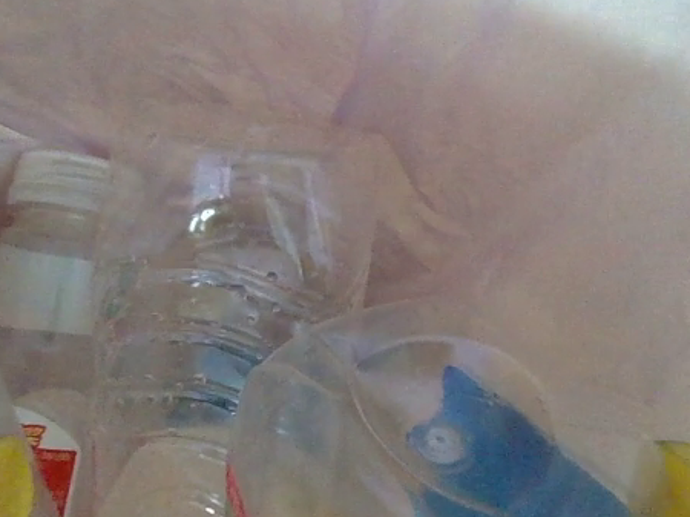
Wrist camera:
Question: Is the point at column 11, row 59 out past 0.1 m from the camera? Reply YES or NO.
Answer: YES

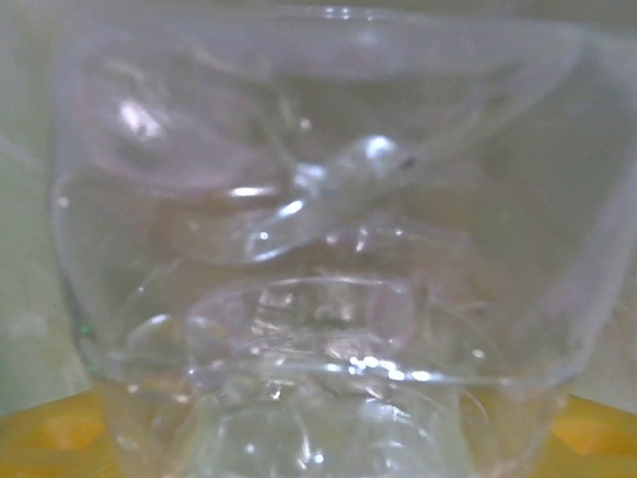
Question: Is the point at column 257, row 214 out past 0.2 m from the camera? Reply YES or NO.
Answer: NO

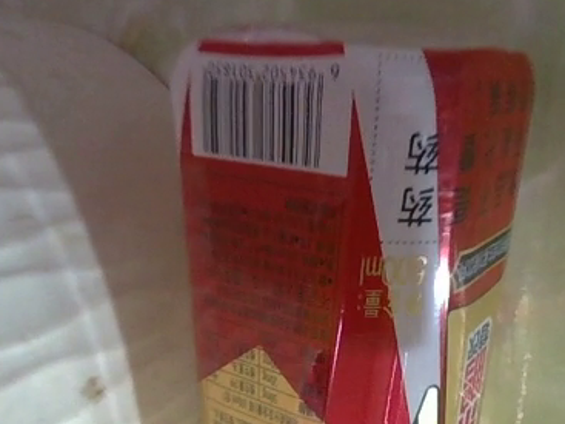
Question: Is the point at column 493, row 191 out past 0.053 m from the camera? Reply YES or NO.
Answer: YES

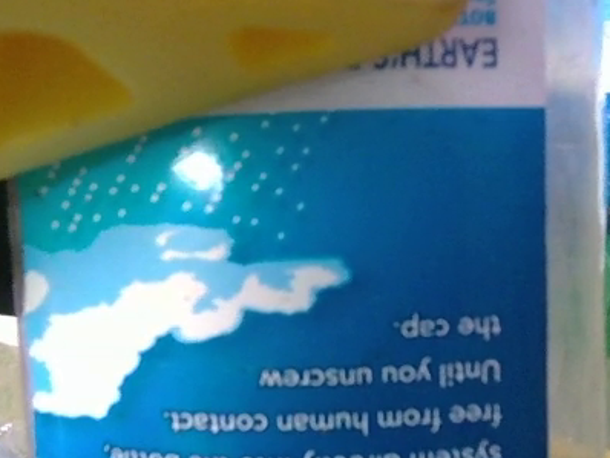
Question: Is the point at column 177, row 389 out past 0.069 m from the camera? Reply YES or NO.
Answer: NO

